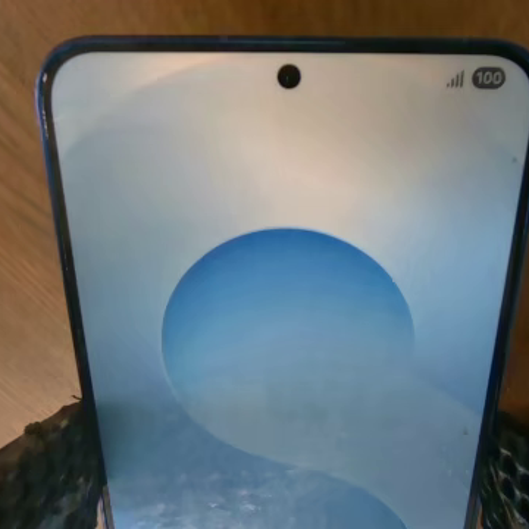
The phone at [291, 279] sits 4 centimetres from the gripper's fingertips.
